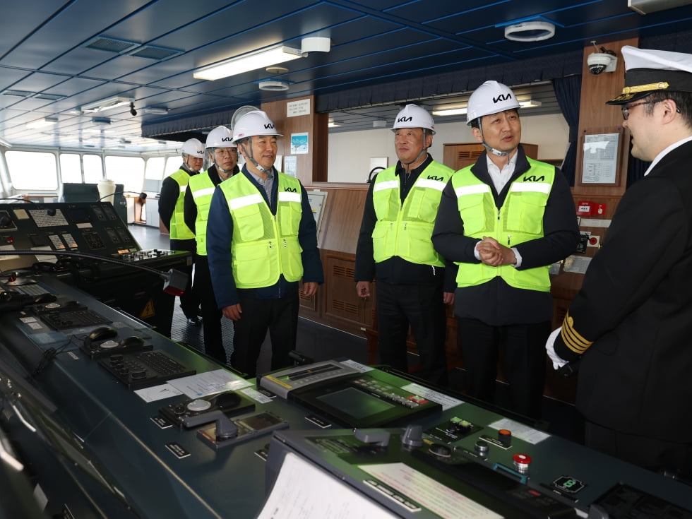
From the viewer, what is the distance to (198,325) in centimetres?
481

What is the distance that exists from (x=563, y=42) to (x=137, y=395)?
3.67 metres

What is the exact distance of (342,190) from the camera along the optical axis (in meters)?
5.20

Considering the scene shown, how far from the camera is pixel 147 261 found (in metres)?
3.24

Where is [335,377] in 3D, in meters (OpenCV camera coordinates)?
(-0.03, 0.31, 1.36)

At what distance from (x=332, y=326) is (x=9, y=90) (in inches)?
209

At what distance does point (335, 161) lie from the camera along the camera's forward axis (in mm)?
12280

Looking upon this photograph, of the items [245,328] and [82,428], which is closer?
[82,428]

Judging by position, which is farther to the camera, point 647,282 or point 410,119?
point 410,119

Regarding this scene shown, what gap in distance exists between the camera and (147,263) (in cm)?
325

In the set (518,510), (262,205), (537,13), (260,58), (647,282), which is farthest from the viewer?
(260,58)

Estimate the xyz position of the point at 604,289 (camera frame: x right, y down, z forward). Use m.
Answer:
(0.65, 0.07, 1.27)

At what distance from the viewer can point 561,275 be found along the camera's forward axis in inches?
132

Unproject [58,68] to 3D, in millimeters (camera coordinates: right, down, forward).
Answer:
(-2904, -1926, 5199)

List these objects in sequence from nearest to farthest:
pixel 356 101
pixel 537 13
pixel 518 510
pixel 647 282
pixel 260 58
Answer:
pixel 518 510 → pixel 647 282 → pixel 537 13 → pixel 260 58 → pixel 356 101

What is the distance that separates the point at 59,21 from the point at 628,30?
12.8 feet

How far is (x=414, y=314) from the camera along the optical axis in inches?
112

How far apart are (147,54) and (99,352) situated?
3609 millimetres

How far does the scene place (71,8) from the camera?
3.31 m

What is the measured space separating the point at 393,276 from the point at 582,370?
1.54 meters

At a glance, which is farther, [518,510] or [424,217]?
[424,217]

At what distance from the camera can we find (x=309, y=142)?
6138mm

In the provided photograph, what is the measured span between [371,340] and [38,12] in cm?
326
